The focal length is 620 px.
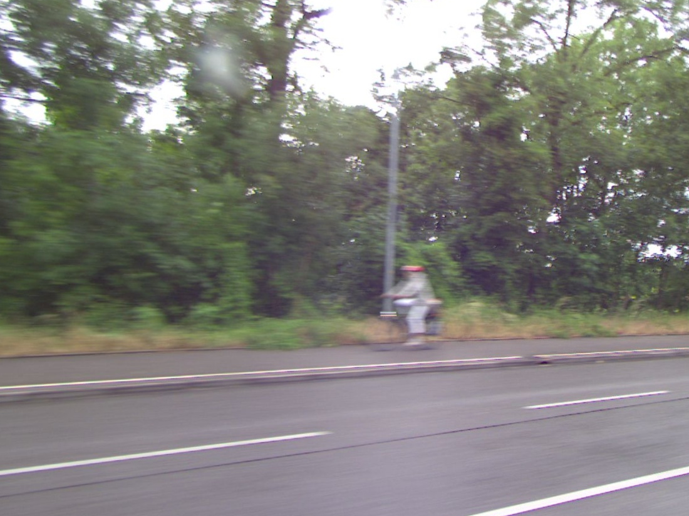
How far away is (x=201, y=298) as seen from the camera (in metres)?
15.4

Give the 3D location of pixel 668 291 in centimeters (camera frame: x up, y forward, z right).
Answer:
(-139, 2639, 1455)

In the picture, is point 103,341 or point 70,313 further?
point 70,313

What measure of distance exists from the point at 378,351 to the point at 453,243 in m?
8.65

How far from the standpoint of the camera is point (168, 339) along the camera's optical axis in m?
12.2

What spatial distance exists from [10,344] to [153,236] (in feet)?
12.9

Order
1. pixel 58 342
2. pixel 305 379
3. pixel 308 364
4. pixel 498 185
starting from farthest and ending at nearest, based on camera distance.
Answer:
pixel 498 185 → pixel 58 342 → pixel 308 364 → pixel 305 379

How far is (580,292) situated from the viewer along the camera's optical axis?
68.0ft

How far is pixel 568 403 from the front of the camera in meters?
7.79

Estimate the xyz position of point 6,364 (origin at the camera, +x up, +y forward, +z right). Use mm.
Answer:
(-1593, 9989, -5161)

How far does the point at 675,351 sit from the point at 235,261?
10.9 meters

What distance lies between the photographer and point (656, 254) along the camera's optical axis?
22.2 meters

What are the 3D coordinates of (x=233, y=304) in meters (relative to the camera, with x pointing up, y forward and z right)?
(-1.04, 14.23, -2.48)

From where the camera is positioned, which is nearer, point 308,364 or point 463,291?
point 308,364

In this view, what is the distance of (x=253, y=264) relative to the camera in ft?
54.7

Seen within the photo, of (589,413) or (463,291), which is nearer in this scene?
(589,413)

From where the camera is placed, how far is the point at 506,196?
18.7 metres

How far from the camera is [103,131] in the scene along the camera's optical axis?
1335 centimetres

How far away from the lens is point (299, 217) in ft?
54.0

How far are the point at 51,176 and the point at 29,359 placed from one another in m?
4.05

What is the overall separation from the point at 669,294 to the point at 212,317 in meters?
19.1

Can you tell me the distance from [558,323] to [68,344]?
40.3 ft

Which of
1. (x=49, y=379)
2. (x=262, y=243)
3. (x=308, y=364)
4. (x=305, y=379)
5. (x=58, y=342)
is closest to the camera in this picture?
(x=49, y=379)
